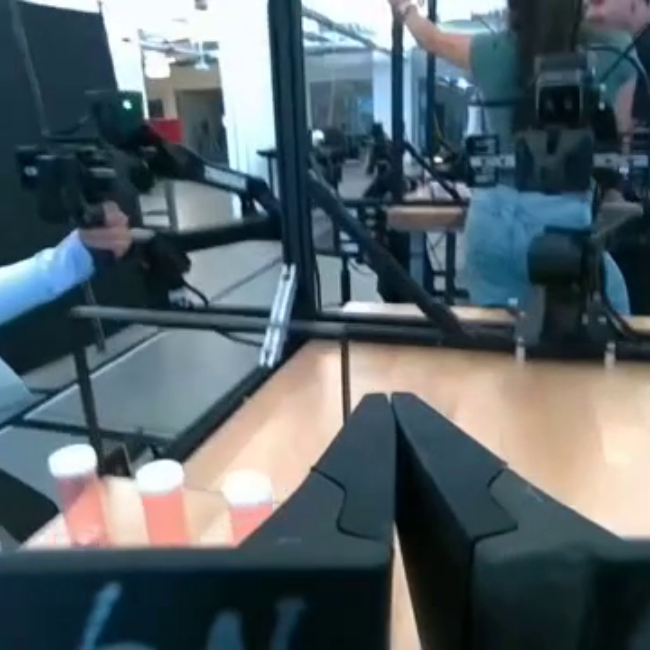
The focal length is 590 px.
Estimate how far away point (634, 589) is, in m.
0.04
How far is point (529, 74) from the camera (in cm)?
62.7
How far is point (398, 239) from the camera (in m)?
2.20
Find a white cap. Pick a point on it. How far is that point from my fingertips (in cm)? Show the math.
Where the fingertips would meet: pixel (403, 424), depth ≈ 10.9 cm
White cap: pixel (161, 475), depth ≈ 34.8 cm
Ahead = object depth - fingertip depth = 34.8 - 10.9 = 23.9 cm
Right of the fingertips ≈ -12.1 cm
Down from the fingertips ≈ 7.1 cm
Distance = sqrt(ahead^2 + right^2 + down^2) = sqrt(23.9^2 + (-12.1)^2 + 7.1^2) = 27.7 cm
